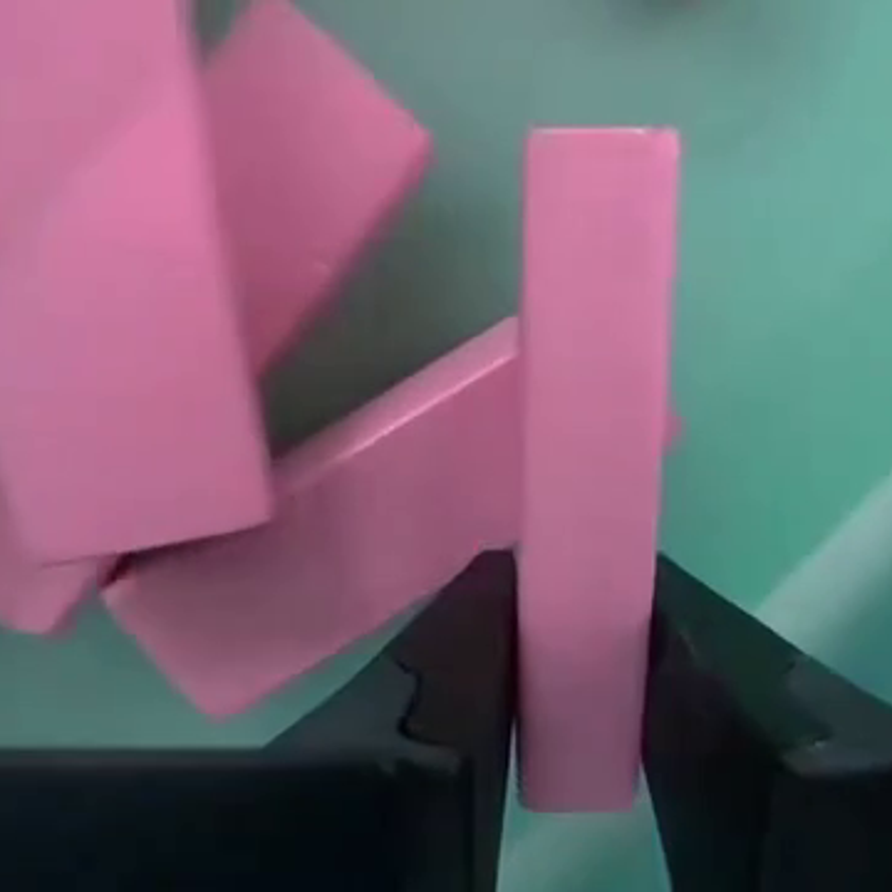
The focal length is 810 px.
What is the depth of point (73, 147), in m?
0.069
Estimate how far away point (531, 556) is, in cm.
8.0
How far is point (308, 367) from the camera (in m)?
0.112
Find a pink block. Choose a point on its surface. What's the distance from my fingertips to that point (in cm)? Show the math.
Where the fingertips would meet: pixel (572, 592), depth ≈ 11.0 cm
Pink block: pixel (595, 447), depth ≈ 7.7 cm
Forward = object depth − fingertip depth = 7.7 − 11.0 = -3.3 cm
Right of the fingertips ≈ -0.1 cm
Down from the fingertips ≈ -2.0 cm
Straight-line distance = √(forward² + right² + down²) = √((-3.3)² + (-0.1)² + (-2.0)²) = 3.9 cm
